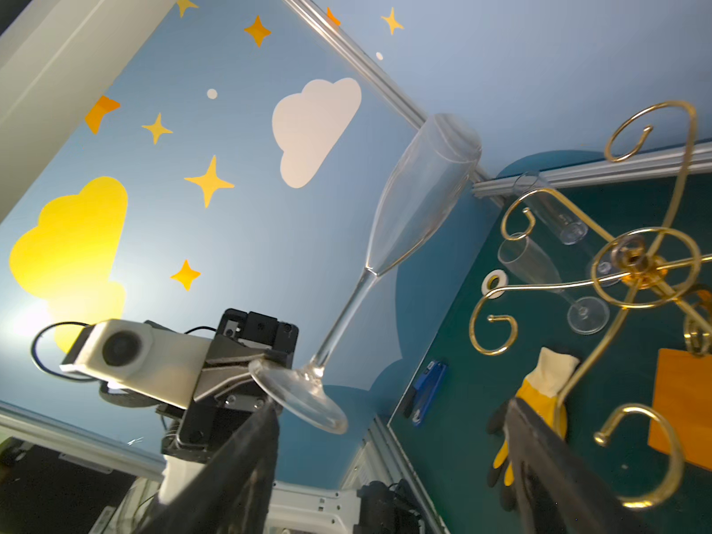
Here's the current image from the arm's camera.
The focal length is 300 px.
How far from the camera would you say the surface at (559, 366) is (centimetres)? Just the number. 48.3
What's the depth of the surface at (304, 239) in this frame (centimetres)? Just the number. 78.7
Which one is closer to the lens, the surface at (217, 338) or the surface at (267, 71), in this image? surface at (217, 338)
Work out whether the surface at (436, 294) or the surface at (189, 223) is the more distant one. surface at (436, 294)
From this vantage point, how far off is the surface at (331, 496) (centimetres)? Just the number. 54.7
